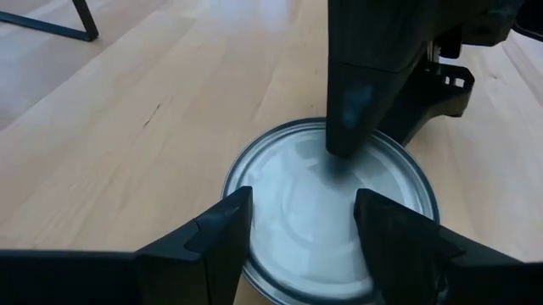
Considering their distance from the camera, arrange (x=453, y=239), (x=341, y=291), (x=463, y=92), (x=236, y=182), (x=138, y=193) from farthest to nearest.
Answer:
(x=463, y=92)
(x=138, y=193)
(x=236, y=182)
(x=341, y=291)
(x=453, y=239)

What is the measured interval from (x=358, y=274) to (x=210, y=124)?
0.13 m

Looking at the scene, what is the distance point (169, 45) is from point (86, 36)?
0.217 ft

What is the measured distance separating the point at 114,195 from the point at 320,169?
0.11m

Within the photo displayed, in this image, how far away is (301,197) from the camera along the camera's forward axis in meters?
0.12

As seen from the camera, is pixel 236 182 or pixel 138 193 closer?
pixel 236 182

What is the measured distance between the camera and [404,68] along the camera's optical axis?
0.355ft

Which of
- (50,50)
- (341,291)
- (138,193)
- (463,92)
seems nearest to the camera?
(341,291)

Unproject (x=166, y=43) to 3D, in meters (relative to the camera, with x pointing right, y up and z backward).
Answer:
(-0.094, 0.097, -0.239)

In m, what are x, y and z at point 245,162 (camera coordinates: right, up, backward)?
(-0.013, -0.003, -0.128)

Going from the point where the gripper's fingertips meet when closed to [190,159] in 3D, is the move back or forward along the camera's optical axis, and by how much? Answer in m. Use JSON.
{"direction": "forward", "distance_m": 0.056}

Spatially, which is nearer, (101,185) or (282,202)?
(282,202)

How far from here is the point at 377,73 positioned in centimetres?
11.1

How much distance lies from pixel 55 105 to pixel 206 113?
98 millimetres

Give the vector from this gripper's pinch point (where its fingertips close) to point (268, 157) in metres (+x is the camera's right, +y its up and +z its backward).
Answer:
(-0.013, 0.018, -0.020)

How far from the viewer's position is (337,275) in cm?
10.2

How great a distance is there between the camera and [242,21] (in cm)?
27.7

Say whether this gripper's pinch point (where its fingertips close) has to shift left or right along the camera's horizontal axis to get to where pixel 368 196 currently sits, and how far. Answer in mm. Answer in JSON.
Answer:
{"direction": "right", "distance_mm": 23}

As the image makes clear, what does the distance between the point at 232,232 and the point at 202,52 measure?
0.20 metres

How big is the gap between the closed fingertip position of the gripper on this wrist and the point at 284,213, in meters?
0.01

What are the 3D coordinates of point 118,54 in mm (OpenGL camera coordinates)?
(-127, 82, -222)

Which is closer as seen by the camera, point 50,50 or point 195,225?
point 195,225

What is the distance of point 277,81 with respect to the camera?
0.22m

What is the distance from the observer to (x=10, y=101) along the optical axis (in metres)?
0.18

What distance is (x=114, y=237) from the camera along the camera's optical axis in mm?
131

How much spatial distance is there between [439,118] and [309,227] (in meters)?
0.17

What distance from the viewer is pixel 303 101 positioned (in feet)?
0.69
